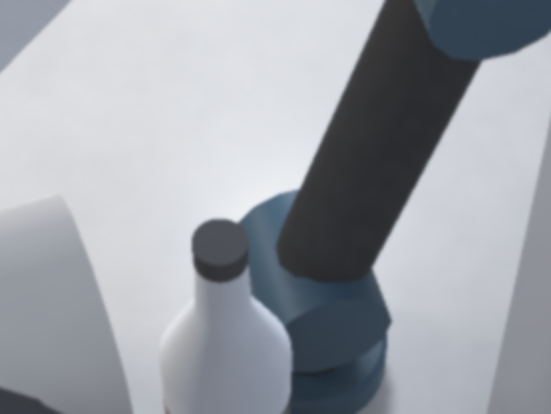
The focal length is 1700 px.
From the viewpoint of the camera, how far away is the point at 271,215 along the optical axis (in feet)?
3.56

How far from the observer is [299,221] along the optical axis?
1035mm

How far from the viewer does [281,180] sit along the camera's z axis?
128.0cm

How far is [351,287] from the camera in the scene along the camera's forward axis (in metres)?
1.05

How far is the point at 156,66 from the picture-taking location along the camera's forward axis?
1343 millimetres

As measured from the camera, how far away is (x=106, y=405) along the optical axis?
2.155ft

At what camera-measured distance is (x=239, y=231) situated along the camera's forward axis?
0.89 metres
